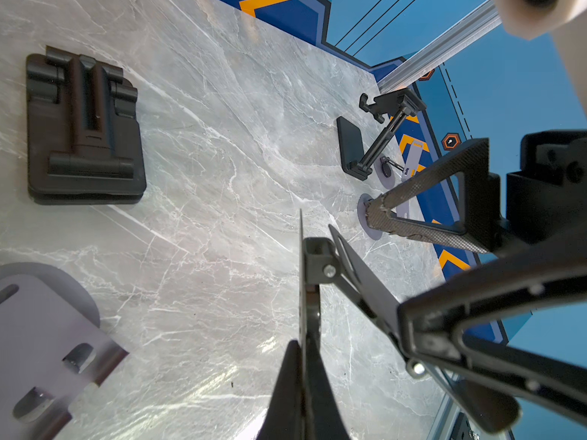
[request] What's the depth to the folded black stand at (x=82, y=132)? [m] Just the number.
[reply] 0.183
